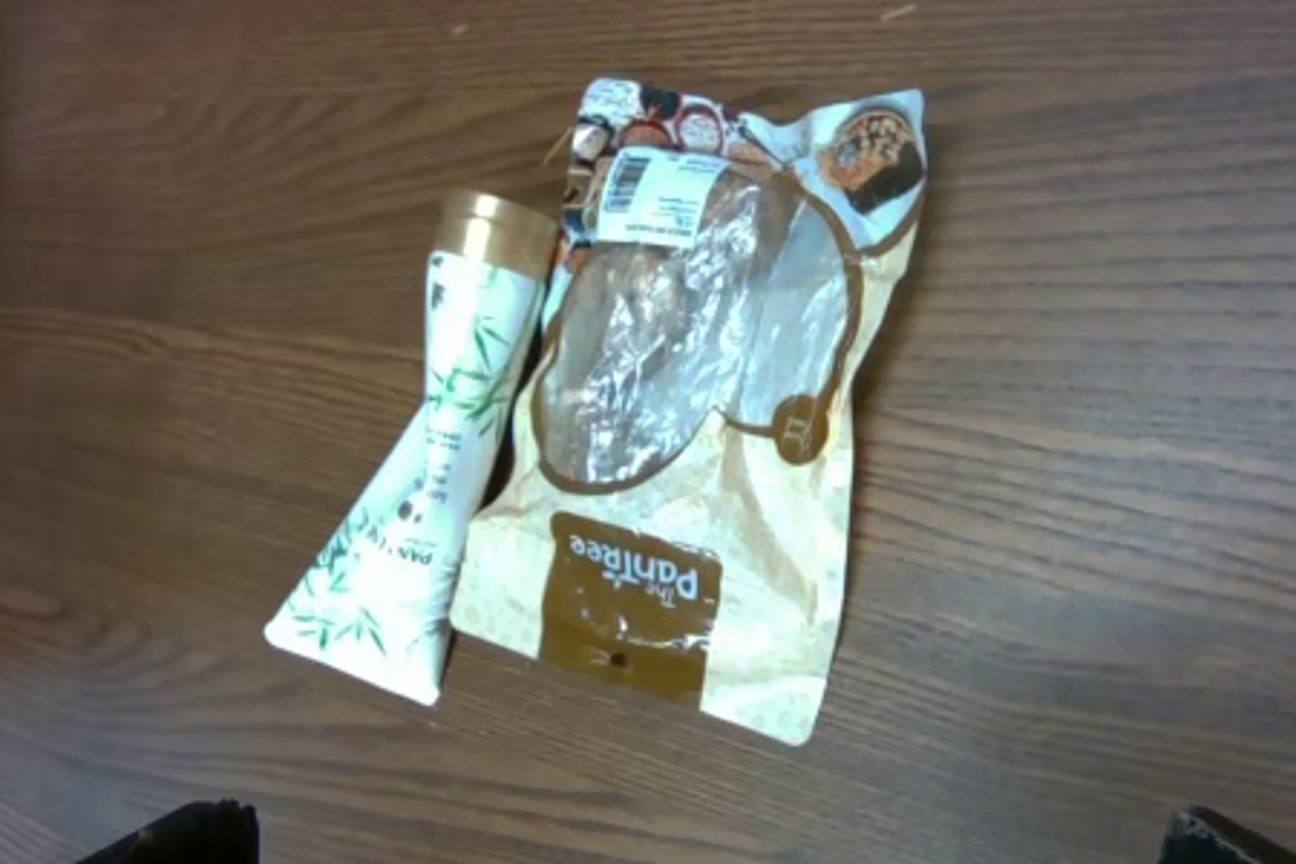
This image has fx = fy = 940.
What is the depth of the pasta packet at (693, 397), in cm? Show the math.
Real span ≈ 21.8 cm
Opposite edges: (630, 687), (755, 116)
Span in pixels = sqrt((755 - 630)^2 + (687 - 116)^2) = 585 px
Distance = focal length * real span / span in pixels = 940 * 21.8 / 585 = 35.0 cm
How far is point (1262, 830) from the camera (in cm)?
28.0
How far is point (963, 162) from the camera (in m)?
0.33
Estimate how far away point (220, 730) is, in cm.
46.2
